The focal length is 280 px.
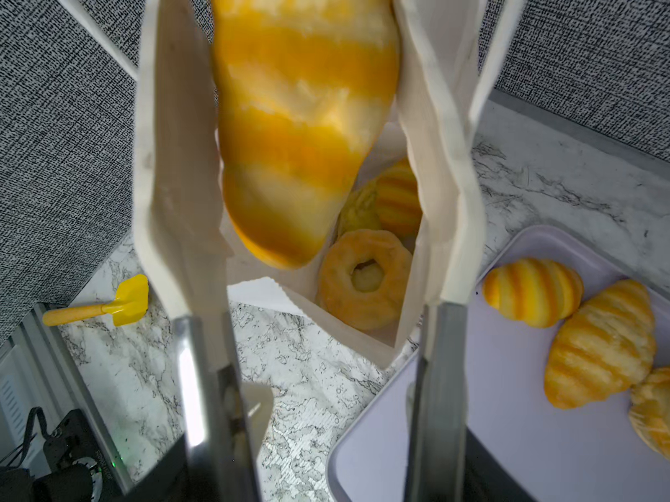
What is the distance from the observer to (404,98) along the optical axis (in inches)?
3.77

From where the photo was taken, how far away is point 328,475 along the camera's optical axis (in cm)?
32.6

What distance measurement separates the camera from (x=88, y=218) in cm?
50.5

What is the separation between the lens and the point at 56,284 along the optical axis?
1.736ft

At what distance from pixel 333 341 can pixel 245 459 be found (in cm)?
30.4

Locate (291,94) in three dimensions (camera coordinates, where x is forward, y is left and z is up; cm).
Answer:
(8.6, 1.4, 4.6)

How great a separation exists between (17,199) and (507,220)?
0.70 m

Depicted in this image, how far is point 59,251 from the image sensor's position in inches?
19.76

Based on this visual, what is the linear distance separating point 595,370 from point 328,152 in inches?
12.73

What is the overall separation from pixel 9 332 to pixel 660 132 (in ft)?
3.39

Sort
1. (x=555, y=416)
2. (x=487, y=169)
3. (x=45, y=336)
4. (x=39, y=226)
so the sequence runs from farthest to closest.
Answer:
(x=45, y=336) > (x=39, y=226) > (x=487, y=169) > (x=555, y=416)

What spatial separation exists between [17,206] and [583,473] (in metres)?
0.79

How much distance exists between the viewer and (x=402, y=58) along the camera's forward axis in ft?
0.31

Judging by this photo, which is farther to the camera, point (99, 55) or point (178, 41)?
point (99, 55)

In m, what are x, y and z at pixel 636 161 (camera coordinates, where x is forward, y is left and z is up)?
(0.338, -0.359, 0.100)

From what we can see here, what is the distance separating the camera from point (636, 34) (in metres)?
0.28

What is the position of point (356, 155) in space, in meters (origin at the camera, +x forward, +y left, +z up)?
(0.100, -0.007, 0.032)

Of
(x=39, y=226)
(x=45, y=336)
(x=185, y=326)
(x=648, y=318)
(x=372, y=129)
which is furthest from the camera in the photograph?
(x=45, y=336)

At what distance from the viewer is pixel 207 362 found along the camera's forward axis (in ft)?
0.22

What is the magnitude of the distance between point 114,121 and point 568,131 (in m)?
0.68

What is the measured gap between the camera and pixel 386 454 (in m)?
0.32

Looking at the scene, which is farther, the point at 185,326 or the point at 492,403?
the point at 492,403
